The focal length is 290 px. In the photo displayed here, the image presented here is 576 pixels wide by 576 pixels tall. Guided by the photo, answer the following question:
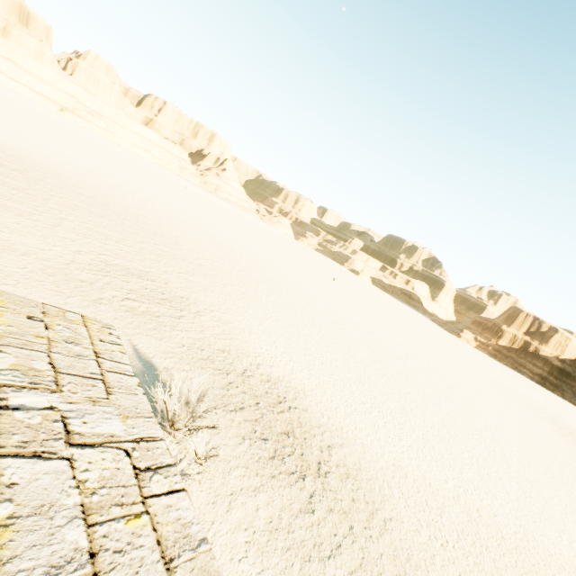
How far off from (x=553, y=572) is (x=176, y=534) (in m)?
13.1

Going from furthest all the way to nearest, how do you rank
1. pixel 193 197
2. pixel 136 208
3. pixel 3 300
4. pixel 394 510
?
1. pixel 193 197
2. pixel 136 208
3. pixel 394 510
4. pixel 3 300

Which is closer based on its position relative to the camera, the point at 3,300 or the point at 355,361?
the point at 3,300

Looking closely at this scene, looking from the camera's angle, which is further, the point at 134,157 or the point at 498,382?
the point at 134,157

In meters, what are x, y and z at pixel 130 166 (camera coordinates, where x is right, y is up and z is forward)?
(-26.81, 20.81, 49.16)

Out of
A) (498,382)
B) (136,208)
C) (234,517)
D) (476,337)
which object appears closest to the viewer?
(234,517)

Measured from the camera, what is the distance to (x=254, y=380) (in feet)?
31.6

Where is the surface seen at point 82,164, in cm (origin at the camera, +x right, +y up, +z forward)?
(-2019, 1215, 2828)

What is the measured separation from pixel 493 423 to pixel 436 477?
45.7 ft

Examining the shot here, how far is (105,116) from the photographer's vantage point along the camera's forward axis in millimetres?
76938

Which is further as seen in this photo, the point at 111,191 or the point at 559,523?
the point at 111,191

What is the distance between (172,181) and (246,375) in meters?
65.7

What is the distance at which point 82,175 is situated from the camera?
23719mm

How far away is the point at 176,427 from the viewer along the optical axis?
6.39m

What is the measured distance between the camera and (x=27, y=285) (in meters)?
8.06

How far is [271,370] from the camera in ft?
35.5

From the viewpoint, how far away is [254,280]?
858 inches

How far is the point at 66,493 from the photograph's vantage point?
4.35 feet

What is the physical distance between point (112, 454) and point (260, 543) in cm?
497

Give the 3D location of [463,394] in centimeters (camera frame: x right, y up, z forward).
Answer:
(1408, -858, 2317)

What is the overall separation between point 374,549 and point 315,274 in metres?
39.0

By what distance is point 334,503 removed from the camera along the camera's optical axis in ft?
22.0

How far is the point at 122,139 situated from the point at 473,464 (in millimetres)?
97879
